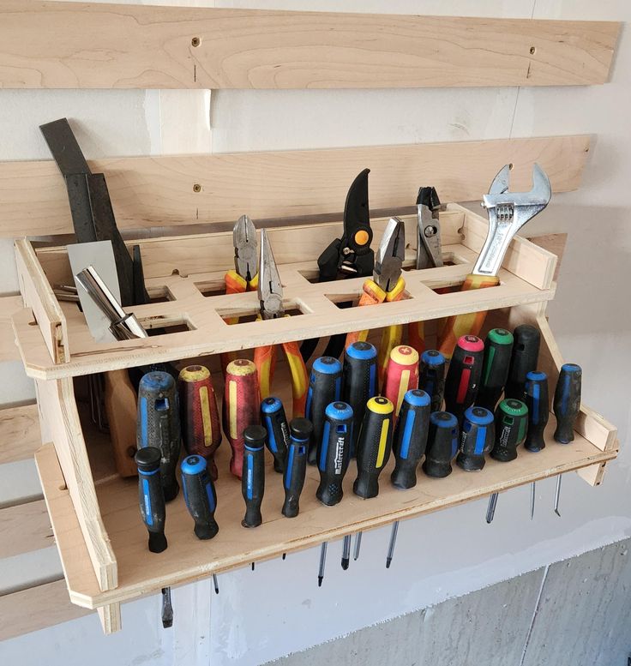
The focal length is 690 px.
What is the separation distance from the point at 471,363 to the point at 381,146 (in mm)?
382

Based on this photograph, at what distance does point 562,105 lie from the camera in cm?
122

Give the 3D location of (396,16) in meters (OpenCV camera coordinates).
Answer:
(0.12, -0.45, 0.99)

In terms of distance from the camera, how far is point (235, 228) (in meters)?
0.92

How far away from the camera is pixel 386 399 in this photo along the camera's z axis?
0.84 meters

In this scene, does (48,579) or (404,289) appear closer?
(404,289)

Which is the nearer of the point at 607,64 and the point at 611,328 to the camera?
the point at 607,64

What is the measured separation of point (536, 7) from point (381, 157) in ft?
1.13

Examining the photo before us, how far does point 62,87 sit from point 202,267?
0.29 meters

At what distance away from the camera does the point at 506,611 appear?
1.89 m

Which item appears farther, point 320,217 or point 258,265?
point 320,217

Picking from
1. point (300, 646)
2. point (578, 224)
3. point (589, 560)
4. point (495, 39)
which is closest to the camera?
point (495, 39)

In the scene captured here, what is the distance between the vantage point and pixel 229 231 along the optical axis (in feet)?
3.39

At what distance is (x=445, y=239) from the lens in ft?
3.69

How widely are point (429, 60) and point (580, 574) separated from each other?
1553 mm

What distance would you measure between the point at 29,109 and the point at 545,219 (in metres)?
0.91

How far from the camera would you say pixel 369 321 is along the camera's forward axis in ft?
2.74

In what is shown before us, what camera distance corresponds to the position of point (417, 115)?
110cm

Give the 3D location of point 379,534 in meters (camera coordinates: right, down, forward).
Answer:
(0.15, 0.46, 1.58)

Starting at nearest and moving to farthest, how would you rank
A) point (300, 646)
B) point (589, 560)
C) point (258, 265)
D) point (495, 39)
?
point (258, 265) → point (495, 39) → point (300, 646) → point (589, 560)

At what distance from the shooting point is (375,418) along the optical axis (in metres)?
0.83

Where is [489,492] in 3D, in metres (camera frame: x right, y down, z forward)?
(0.23, 0.21, 0.93)

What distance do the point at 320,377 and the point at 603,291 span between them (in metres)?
0.89
